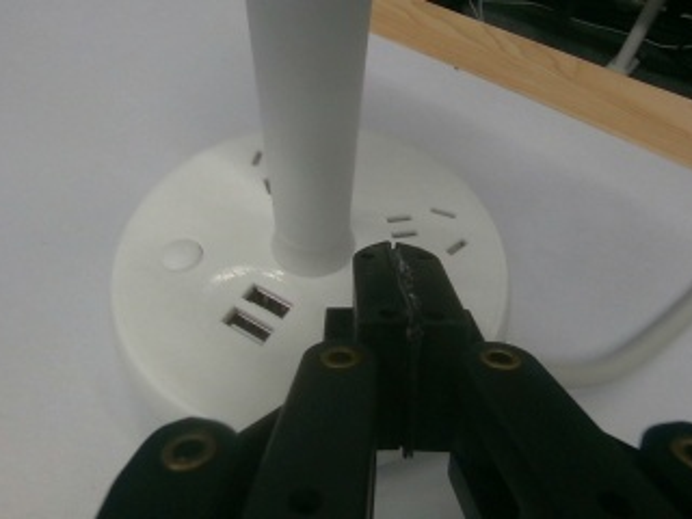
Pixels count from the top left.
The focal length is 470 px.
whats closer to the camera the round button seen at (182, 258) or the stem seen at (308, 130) The stem is closer to the camera.
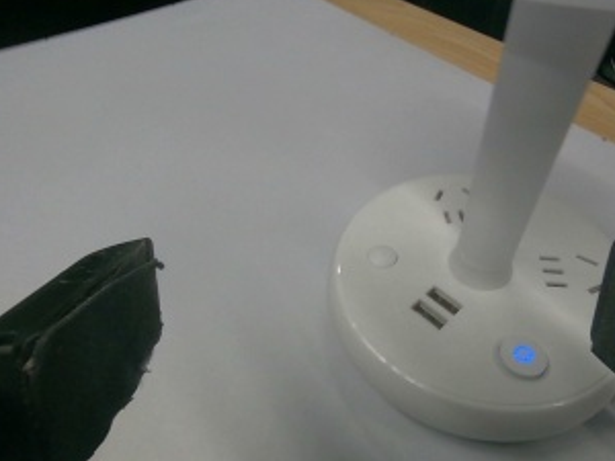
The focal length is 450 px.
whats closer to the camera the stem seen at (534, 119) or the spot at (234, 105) The stem seen at (534, 119) is closer to the camera.
